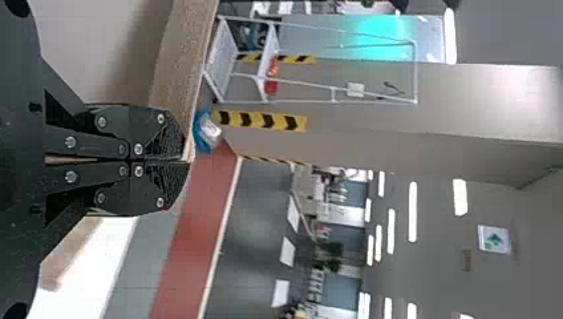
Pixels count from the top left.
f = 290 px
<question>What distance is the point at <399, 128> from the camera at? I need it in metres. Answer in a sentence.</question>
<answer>The distance between the lens and the point at <399, 128> is 2.112 metres.</answer>
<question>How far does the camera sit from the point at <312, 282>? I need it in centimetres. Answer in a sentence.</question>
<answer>In camera coordinates, the point at <312, 282> has a depth of 1377.0 centimetres.</answer>
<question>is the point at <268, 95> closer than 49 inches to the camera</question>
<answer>No.</answer>
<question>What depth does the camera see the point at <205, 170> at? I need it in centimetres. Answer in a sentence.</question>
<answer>In this image, the depth of the point at <205, 170> is roughly 252.8 centimetres.</answer>
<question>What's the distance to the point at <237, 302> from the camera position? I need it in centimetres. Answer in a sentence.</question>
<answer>The camera is separated from the point at <237, 302> by 373.2 centimetres.</answer>
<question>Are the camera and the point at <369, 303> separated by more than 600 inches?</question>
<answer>No.</answer>
